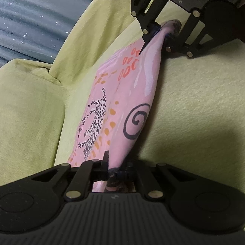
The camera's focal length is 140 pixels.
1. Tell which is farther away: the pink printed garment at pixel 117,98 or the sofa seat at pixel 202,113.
The pink printed garment.
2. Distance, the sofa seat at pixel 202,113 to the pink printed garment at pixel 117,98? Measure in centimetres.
10.4 cm.
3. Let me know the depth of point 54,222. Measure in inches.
1.6 in.
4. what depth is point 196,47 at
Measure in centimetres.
12.4 cm.
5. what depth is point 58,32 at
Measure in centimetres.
60.1 cm.
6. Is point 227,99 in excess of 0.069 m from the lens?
Yep.
